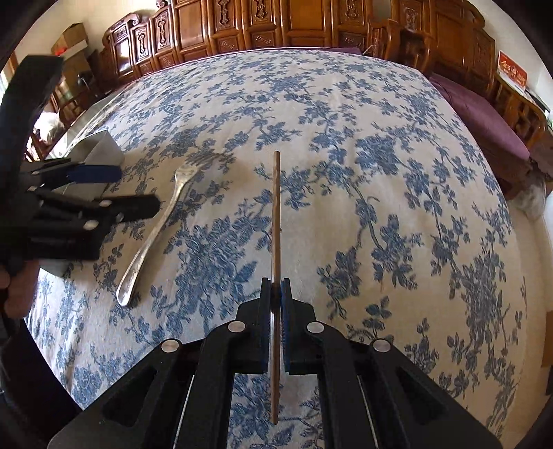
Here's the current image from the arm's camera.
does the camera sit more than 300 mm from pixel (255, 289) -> nope
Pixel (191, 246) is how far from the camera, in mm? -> 160
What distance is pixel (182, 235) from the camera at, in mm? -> 166
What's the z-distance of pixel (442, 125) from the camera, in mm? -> 216
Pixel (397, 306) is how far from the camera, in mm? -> 121
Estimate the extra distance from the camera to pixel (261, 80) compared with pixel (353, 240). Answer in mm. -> 160
